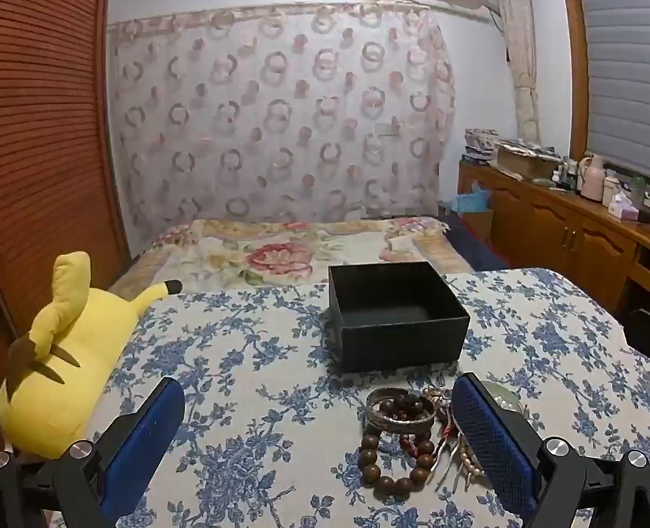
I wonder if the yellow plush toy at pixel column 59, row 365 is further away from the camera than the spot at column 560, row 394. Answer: Yes
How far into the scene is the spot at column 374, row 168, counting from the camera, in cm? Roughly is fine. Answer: 219 cm
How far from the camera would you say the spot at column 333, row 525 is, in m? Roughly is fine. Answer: 0.17 m
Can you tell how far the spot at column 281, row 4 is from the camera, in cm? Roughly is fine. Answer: 165 cm
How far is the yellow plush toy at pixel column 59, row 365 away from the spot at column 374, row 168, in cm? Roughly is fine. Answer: 211 cm
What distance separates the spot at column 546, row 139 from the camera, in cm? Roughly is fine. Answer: 175 cm
